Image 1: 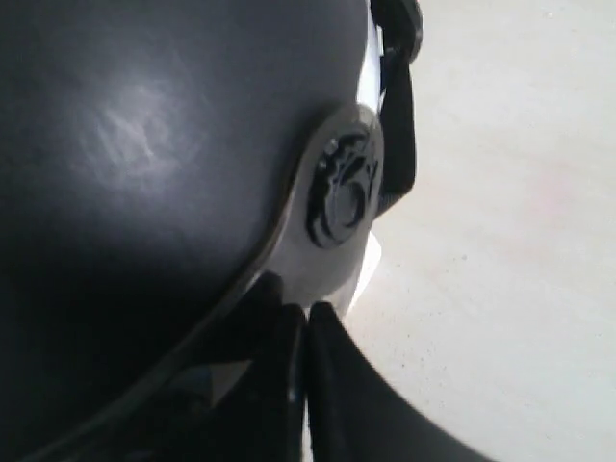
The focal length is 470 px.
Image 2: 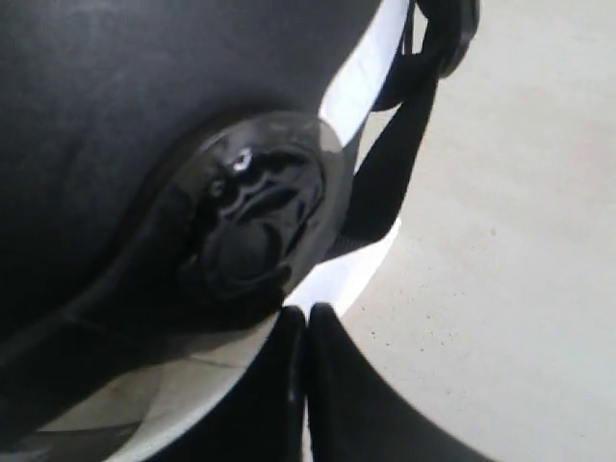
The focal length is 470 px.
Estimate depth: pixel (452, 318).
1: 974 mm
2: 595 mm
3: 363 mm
3: 363 mm
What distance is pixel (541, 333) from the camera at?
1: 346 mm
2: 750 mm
1: 346 mm
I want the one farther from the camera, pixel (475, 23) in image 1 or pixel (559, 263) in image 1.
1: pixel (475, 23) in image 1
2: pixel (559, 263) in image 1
1: pixel (475, 23) in image 1
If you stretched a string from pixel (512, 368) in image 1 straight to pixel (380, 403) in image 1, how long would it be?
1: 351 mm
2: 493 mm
1: 351 mm
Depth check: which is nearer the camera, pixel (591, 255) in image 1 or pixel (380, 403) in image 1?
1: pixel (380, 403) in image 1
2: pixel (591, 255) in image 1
1: pixel (380, 403) in image 1
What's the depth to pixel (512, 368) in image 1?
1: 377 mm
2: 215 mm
1: 377 mm
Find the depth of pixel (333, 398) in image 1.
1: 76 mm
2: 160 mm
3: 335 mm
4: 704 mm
1: 76 mm
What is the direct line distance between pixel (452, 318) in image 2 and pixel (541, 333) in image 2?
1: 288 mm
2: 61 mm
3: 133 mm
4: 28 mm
2: 61 mm
